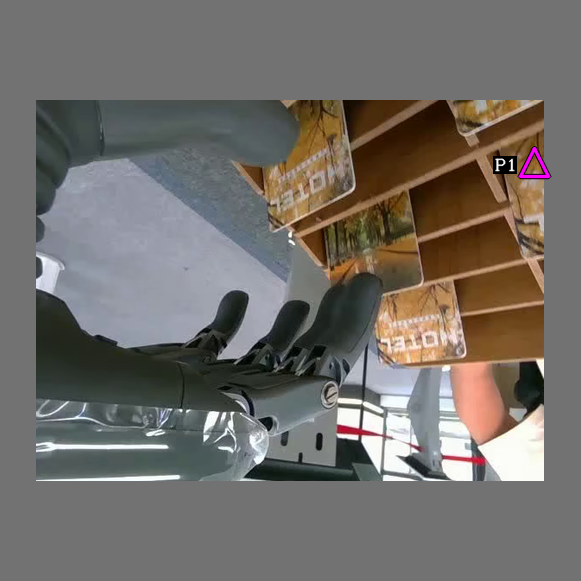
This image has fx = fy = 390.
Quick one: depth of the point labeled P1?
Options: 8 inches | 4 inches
4 inches
